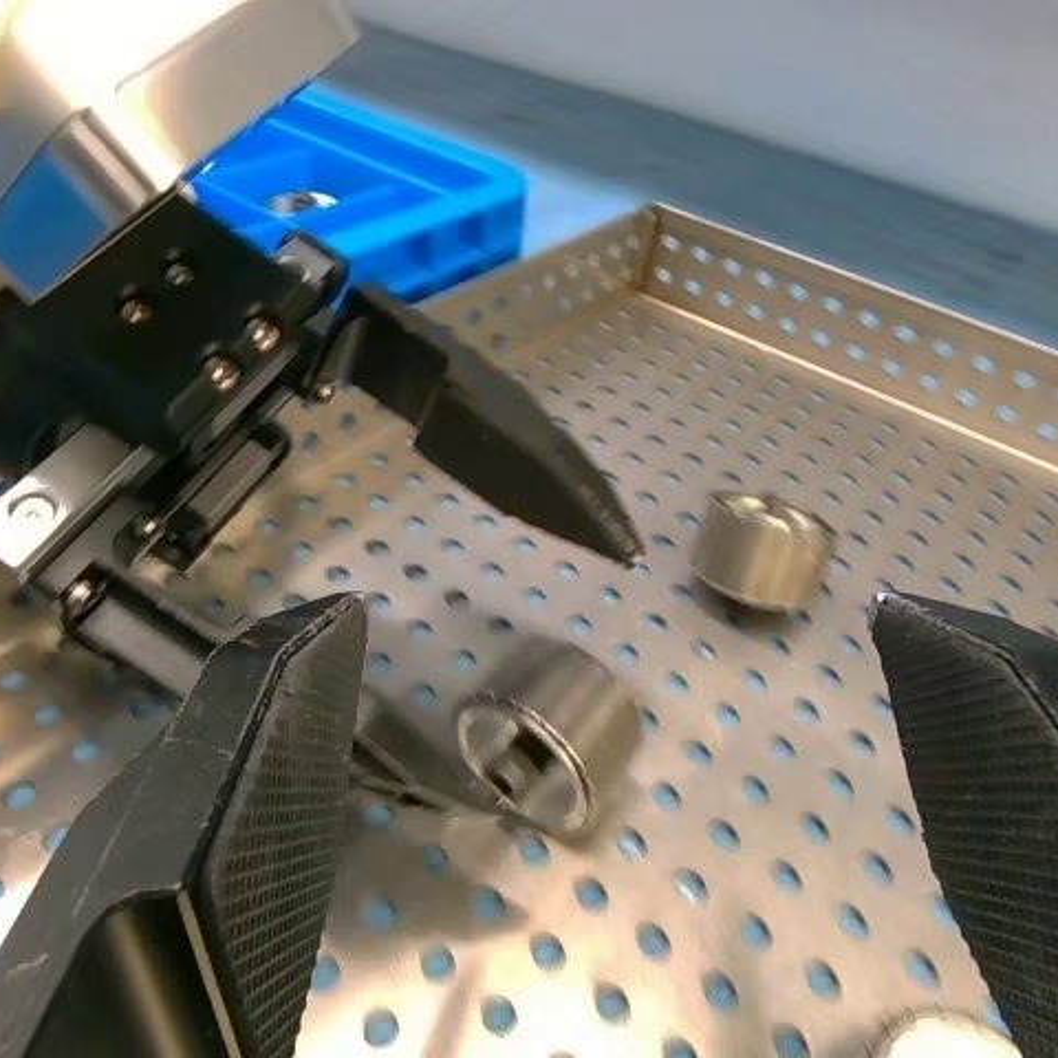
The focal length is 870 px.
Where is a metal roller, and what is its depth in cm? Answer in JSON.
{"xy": [552, 728], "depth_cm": 16.8}
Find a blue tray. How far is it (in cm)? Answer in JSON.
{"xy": [428, 214], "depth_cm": 28.8}
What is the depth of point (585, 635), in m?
0.23
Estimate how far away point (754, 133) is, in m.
0.57
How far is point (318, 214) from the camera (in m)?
0.32
